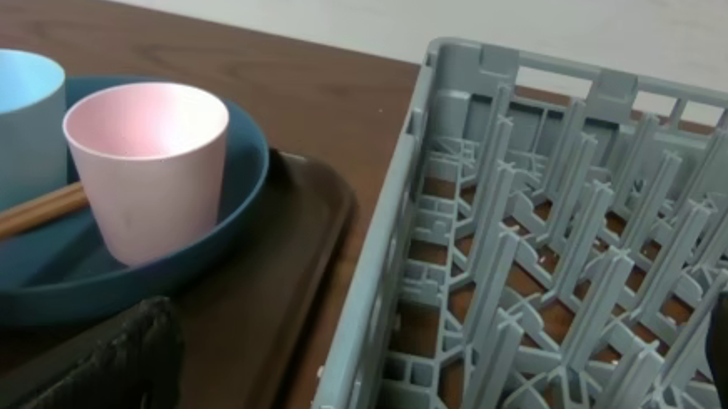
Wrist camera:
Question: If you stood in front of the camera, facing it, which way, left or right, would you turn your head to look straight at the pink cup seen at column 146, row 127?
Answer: Right

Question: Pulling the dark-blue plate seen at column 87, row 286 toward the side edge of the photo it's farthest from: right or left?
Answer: Right

